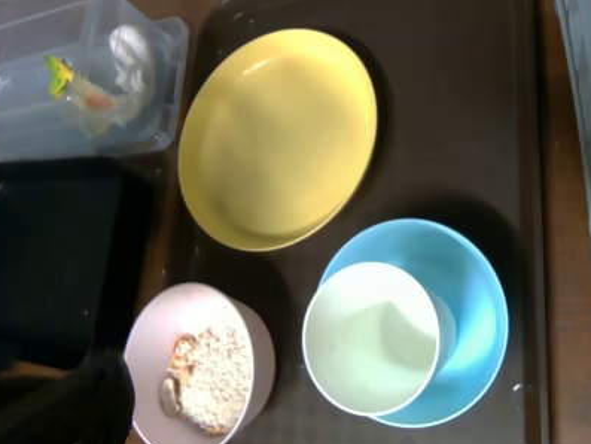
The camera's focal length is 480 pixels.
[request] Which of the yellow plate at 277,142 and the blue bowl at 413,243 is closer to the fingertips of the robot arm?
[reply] blue bowl
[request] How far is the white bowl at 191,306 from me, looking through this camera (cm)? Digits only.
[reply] 36.9
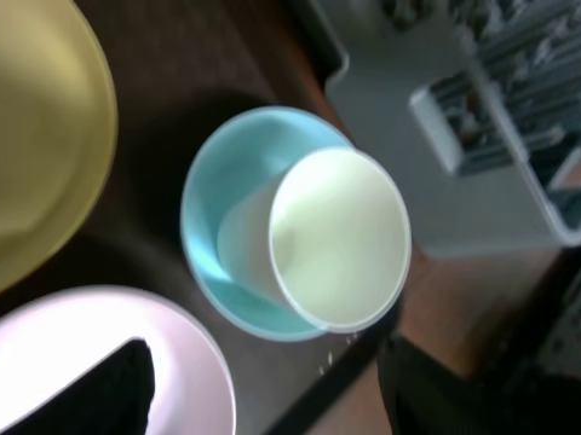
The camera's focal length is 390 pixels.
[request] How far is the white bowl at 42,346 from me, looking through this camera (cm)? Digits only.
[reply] 17.4
